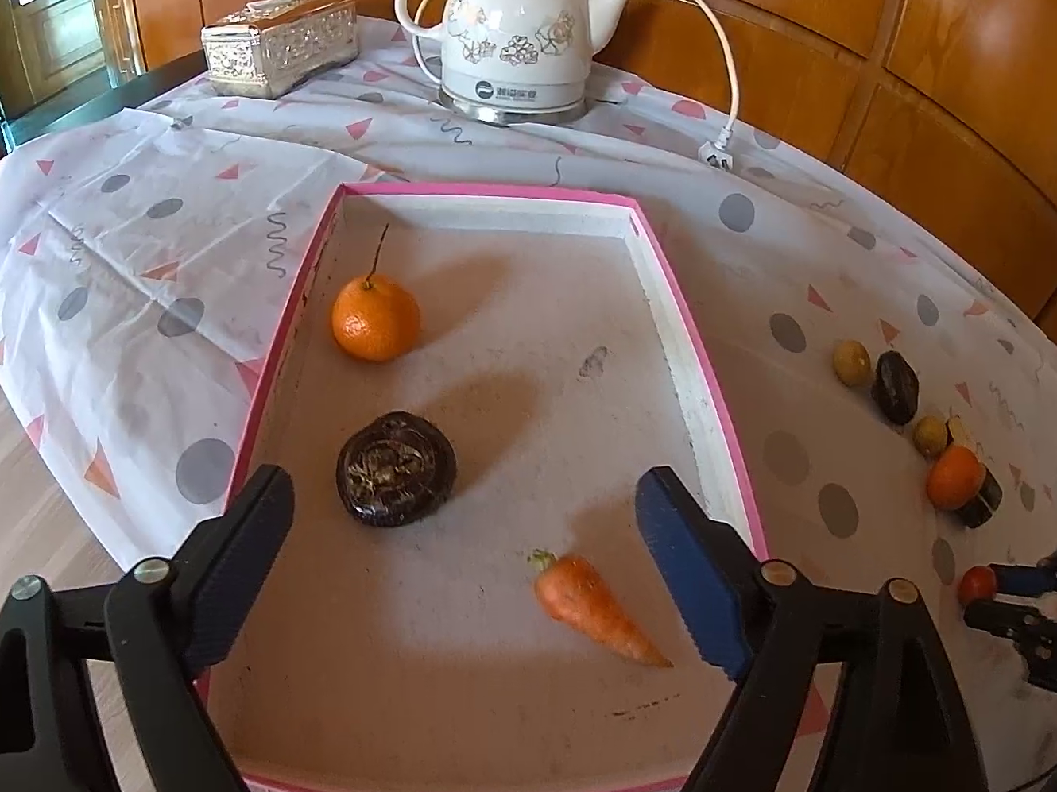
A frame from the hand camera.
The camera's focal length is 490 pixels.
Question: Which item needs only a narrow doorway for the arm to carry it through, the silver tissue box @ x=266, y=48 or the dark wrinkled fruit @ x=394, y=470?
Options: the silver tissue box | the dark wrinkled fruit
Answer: the dark wrinkled fruit

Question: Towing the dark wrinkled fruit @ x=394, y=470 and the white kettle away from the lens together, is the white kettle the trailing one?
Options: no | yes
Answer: no

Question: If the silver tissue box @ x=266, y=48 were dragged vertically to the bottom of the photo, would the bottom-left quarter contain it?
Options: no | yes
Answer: yes

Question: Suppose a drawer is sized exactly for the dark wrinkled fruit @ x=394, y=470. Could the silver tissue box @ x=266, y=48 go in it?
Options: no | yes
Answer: no

